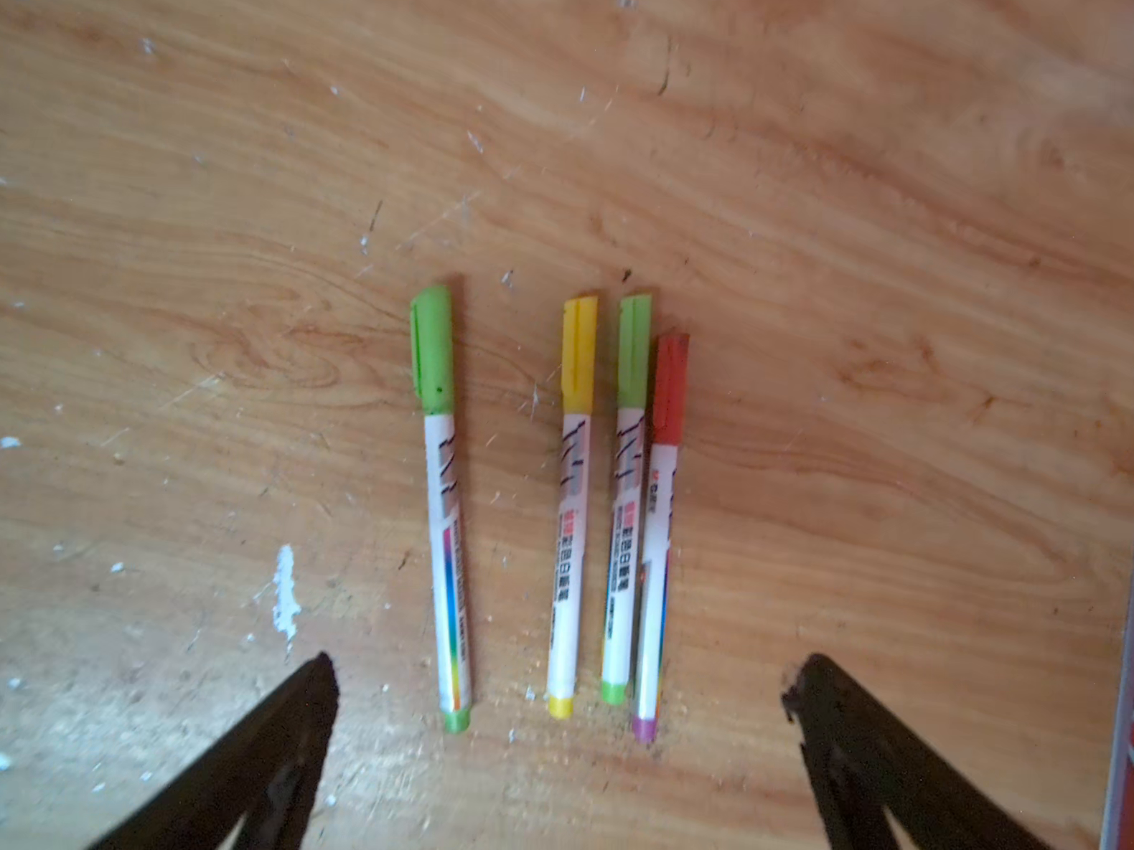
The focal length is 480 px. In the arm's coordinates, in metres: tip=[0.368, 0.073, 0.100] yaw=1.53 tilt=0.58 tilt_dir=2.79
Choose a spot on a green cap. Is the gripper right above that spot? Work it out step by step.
Green cap: at (430, 307)
Where the gripper would land: (515, 573)
Error right in the image: about -0.031 m
Error up in the image: about 0.088 m
Image right, in the arm's axes = (cos(yaw), sin(yaw)) = (cos(1.53), sin(1.53)) = (0.041, 0.999)
Image up, in the arm's axes = (-sin(yaw), cos(yaw)) = (-0.999, 0.041)
Move = error right * image right + error up * image up = -0.031 * (0.041, 0.999) + 0.088 * (-0.999, 0.041) = (-0.089, -0.027) m
Target = tip + move = (0.368, 0.073) + (-0.089, -0.027) = (0.279, 0.046) m
Length of the move = sqrt((-0.089)^2 + (-0.027)^2) = 0.093 m
Lined up (within 0.02 m)? 0.093 >= 0.02, so no
